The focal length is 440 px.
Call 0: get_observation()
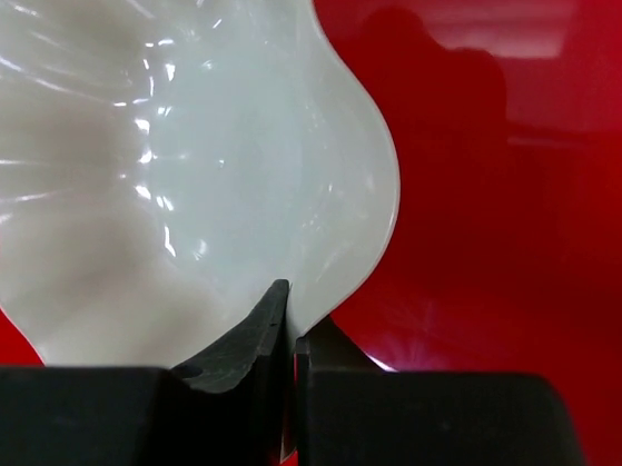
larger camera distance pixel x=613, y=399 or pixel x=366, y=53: pixel x=366, y=53
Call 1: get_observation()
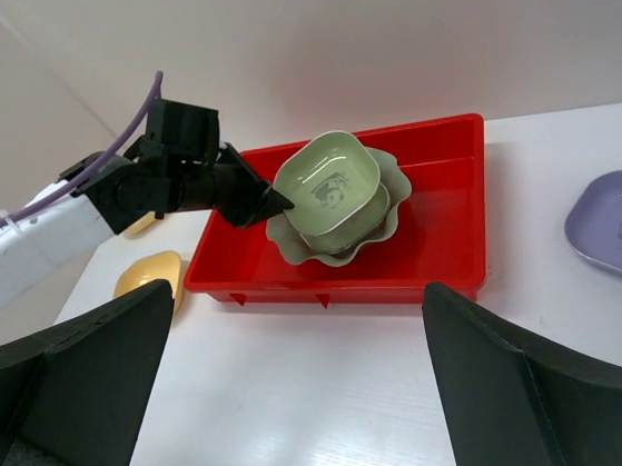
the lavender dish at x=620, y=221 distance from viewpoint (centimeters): 53.1
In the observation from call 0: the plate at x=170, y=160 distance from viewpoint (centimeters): 21.6
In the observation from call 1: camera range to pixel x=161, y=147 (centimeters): 42.7
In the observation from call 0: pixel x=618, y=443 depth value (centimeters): 13.7
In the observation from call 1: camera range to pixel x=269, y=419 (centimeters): 56.5
